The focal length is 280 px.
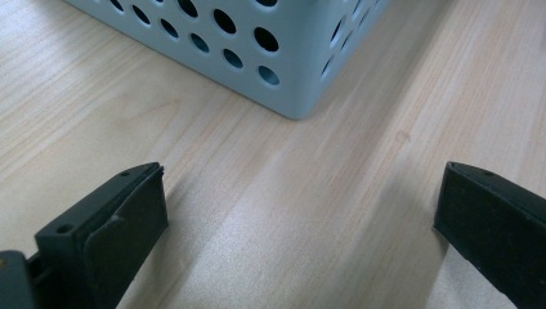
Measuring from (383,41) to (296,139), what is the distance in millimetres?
70

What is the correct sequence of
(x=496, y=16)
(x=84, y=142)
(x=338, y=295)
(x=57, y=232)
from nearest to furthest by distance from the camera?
(x=57, y=232)
(x=338, y=295)
(x=84, y=142)
(x=496, y=16)

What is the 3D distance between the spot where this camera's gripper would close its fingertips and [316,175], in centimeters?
1.2

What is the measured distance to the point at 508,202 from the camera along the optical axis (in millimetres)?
61

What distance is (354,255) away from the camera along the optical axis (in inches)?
3.59

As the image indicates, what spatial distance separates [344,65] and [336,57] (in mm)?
21

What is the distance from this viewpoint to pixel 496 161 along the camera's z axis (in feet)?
0.35

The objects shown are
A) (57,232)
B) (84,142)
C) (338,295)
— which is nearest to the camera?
(57,232)

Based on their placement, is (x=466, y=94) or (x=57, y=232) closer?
(x=57, y=232)

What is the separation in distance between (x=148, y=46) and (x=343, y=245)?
0.12m

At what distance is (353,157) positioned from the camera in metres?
0.11

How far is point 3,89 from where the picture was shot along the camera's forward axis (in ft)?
0.40

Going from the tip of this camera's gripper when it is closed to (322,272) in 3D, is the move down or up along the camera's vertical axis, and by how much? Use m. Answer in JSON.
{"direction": "down", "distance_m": 0.030}

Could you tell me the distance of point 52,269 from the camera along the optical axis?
0.05 m

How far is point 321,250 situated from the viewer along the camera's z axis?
92 millimetres

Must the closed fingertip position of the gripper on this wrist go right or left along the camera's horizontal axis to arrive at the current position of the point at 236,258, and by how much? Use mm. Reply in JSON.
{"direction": "left", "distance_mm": 22}

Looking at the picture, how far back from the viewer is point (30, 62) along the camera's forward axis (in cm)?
12.7

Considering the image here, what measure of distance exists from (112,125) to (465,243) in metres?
0.13

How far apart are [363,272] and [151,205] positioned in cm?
6.8

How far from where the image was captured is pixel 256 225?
9.5 cm

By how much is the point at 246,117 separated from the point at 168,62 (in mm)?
48

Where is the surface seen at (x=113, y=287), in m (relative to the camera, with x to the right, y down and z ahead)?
(-0.035, 0.029, 0.061)

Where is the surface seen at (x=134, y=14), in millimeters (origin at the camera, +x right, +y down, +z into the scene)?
(-57, -58, 114)

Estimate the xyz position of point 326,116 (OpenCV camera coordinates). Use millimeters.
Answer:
(22, -16, 115)

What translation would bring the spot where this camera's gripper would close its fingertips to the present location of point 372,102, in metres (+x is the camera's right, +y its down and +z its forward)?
(0.033, -0.030, 0.005)

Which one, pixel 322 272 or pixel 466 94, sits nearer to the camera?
pixel 322 272
